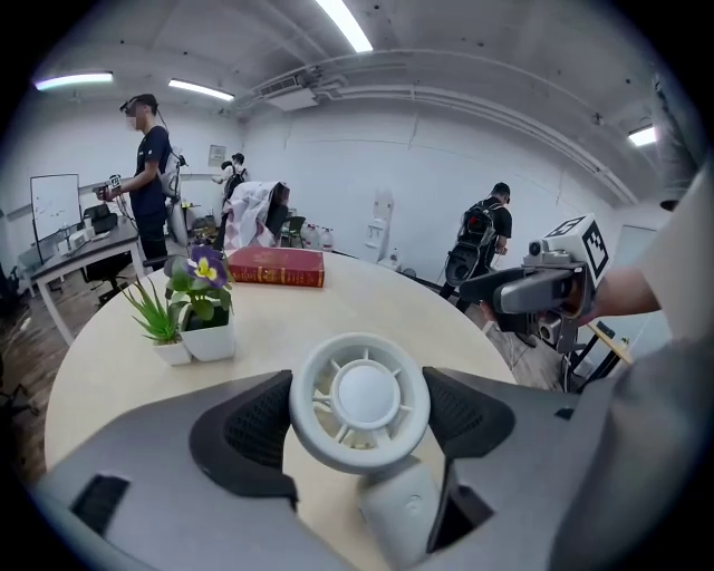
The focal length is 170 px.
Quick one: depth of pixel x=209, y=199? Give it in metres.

Around 3.155 m.

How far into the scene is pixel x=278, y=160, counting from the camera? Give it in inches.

Depth: 116.0 in.

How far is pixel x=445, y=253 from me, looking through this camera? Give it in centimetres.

I'd estimate 241.6 cm.

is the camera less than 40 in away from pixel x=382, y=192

no

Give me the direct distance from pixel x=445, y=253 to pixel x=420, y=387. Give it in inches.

Roughly 109.0 in.

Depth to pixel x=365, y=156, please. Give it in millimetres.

Maybe 2369 mm.

